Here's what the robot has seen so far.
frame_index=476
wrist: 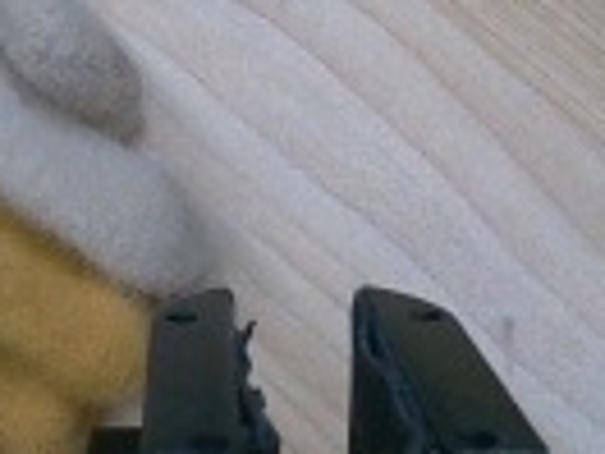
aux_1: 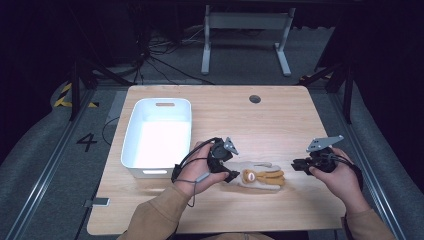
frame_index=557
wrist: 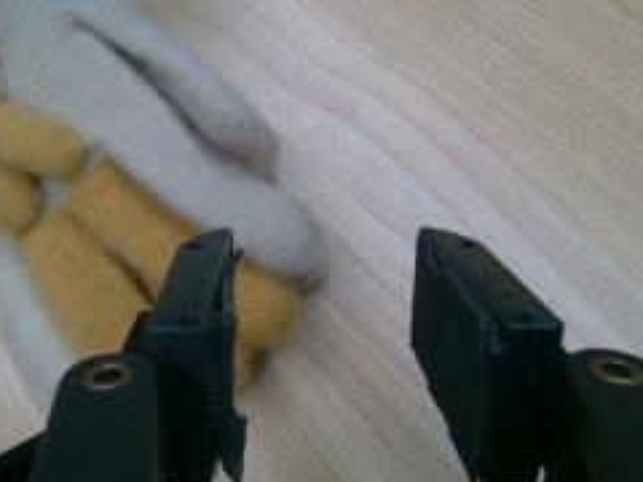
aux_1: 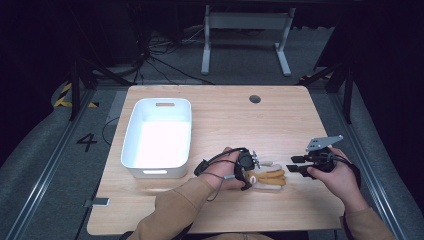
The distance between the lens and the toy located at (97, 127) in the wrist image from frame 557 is 14.4 cm.
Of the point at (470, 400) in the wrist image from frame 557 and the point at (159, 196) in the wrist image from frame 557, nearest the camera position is the point at (470, 400) in the wrist image from frame 557.
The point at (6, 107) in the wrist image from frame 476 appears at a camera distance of 15.1 cm.
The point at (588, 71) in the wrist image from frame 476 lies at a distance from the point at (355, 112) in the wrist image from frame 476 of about 4.5 cm.
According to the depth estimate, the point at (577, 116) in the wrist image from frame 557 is 19.4 cm from the camera.
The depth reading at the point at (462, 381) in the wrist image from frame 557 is 8.3 cm.
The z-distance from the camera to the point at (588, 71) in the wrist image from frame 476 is 19.6 cm.
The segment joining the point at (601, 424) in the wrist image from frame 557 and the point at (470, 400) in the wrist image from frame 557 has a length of 2.0 cm.
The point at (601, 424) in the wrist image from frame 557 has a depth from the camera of 6.4 cm.
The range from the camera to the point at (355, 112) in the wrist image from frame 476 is 18.7 cm.
